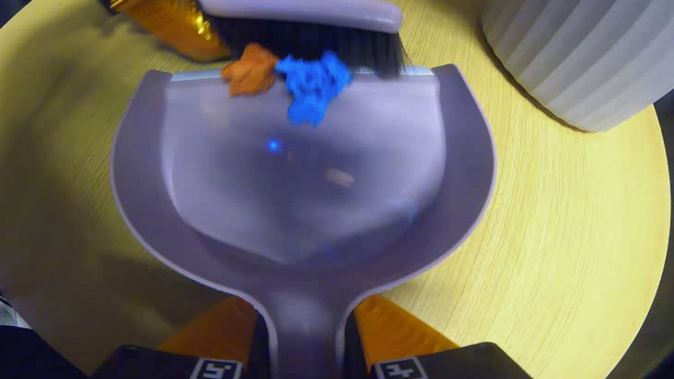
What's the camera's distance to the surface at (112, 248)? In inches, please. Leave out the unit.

6.1

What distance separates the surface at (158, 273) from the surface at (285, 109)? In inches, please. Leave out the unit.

5.6

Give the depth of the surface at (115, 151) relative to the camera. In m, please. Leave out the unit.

0.127

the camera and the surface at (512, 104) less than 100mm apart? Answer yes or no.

no

